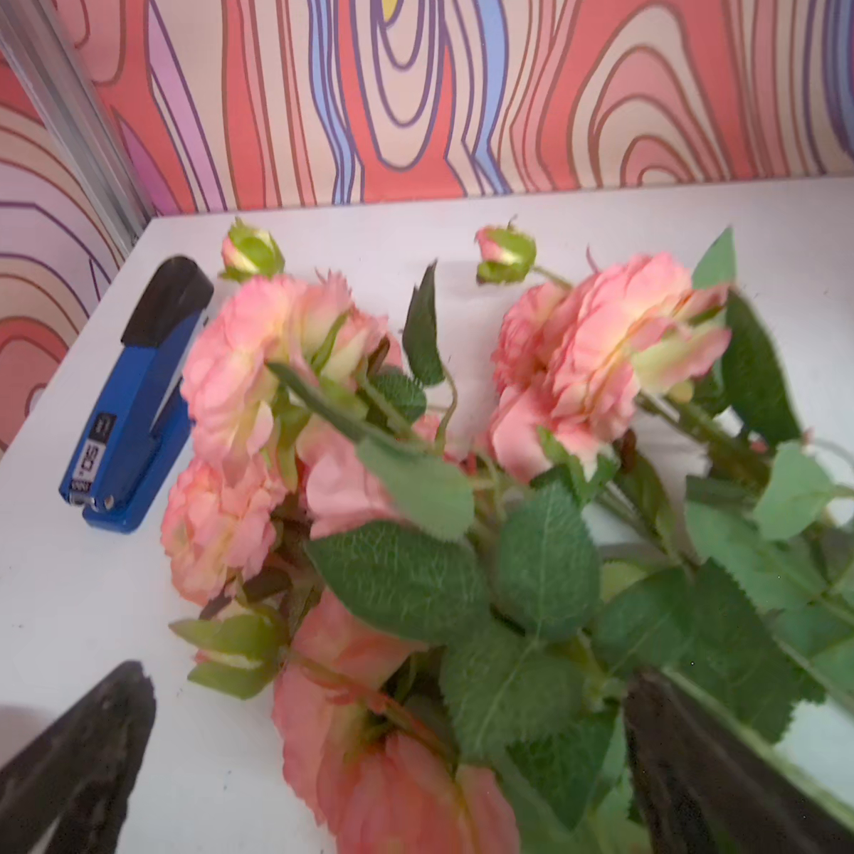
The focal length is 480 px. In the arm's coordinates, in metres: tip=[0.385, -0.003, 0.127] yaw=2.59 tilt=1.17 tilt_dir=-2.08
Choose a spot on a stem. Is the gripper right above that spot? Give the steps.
Stem: pixel (848, 701)
Where the gripper would land: (399, 743)
Offset right in the picture ≈ 0.165 m
Offset up in the picture ≈ 0.017 m
Picture right, in the arm's axes = (cos(yaw), sin(yaw)) = (cos(2.59), sin(2.59)) = (-0.852, 0.524)
Picture up, in the arm's axes = (-sin(yaw), cos(yaw)) = (-0.524, -0.852)
Move = offset right * picture right + offset up * picture up = 0.165 * (-0.852, 0.524) + 0.017 * (-0.524, -0.852) = (-0.149, 0.072) m
New position = tip + move = (0.385, -0.003) + (-0.149, 0.072) = (0.236, 0.069) m
Distance to move = sqrt((-0.149)^2 + 0.072^2) = 0.165 m
Lined up (within 0.02 m)? 0.165 >= 0.02, so no
